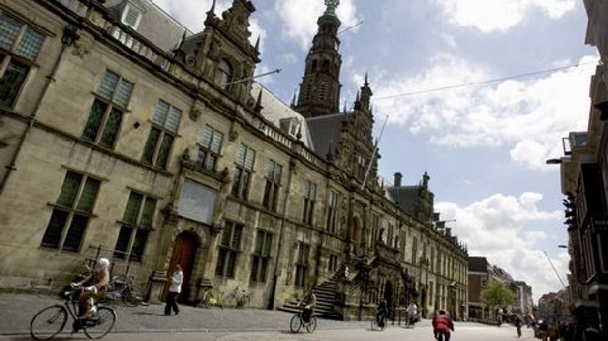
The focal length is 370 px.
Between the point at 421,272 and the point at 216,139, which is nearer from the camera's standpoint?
the point at 216,139

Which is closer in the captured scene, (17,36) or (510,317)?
(17,36)

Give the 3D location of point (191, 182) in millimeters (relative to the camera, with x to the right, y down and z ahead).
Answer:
(-5266, 554, 17328)

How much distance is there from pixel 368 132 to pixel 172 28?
61.6 feet

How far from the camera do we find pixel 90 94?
13.8 metres

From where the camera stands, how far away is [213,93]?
18.8 metres

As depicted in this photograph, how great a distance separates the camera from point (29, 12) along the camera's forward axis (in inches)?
484

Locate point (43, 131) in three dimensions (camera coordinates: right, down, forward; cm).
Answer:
(-870, -131, 1236)

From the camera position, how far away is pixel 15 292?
1134 centimetres

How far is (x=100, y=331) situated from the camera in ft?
26.7

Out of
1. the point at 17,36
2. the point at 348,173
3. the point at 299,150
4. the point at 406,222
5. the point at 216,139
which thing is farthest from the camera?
the point at 406,222

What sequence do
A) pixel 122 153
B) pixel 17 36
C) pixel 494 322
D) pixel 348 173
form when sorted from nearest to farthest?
pixel 17 36 → pixel 122 153 → pixel 348 173 → pixel 494 322

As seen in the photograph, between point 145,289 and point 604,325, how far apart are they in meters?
17.8

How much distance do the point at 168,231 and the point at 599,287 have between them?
17648 millimetres

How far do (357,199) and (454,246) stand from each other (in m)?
31.7

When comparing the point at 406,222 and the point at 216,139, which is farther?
the point at 406,222

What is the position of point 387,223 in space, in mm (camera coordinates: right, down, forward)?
(8229, 5153, 36312)

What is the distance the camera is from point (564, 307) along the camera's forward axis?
68000 millimetres

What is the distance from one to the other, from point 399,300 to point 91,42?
93.5 feet

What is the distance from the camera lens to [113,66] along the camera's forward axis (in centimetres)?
1458

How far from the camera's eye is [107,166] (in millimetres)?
14109

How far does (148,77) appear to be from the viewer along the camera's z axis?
52.2ft

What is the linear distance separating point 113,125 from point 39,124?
2687 millimetres
